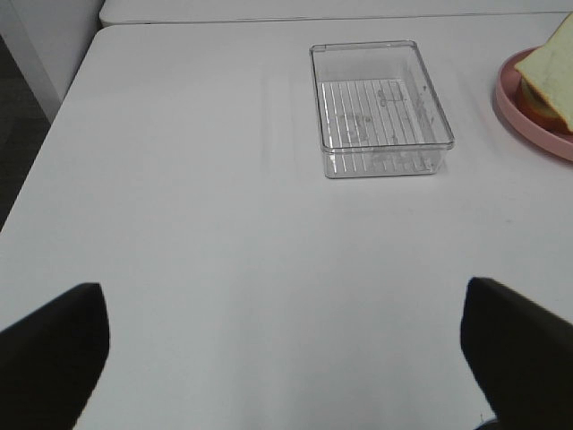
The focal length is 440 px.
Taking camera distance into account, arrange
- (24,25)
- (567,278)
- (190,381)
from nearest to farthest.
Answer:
(190,381) → (567,278) → (24,25)

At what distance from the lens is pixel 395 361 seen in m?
0.35

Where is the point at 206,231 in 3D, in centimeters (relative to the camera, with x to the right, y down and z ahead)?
(-7.8, 3.6, 43.6)

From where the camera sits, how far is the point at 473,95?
0.57m

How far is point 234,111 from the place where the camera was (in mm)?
554

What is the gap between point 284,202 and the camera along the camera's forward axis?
1.504 ft

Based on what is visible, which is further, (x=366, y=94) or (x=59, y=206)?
(x=366, y=94)

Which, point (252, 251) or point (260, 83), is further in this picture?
point (260, 83)

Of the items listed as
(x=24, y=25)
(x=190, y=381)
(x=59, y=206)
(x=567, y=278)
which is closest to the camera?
(x=190, y=381)

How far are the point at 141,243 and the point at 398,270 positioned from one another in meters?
0.24

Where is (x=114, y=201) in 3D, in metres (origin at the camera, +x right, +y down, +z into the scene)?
(-0.178, 0.006, 0.464)

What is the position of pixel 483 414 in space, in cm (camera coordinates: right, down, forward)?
(14.6, 16.1, 32.8)

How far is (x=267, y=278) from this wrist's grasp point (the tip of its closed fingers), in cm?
28.4

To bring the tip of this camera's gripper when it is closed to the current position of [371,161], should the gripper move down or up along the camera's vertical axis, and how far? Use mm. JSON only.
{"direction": "up", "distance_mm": 68}

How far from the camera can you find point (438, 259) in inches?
16.21

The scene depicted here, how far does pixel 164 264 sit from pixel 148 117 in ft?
0.72

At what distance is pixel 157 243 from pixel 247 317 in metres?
0.12

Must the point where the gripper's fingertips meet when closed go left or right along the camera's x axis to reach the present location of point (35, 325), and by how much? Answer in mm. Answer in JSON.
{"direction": "left", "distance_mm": 51}

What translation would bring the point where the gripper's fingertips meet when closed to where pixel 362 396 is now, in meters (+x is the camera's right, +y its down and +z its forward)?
(0.058, 0.120, 0.214)

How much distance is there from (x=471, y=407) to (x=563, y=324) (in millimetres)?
282

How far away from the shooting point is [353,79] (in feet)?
1.94

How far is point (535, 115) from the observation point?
0.51 m

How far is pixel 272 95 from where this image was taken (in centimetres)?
57.4

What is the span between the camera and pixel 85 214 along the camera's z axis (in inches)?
17.84

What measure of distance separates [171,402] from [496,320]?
29.6cm

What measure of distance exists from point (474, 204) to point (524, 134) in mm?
119
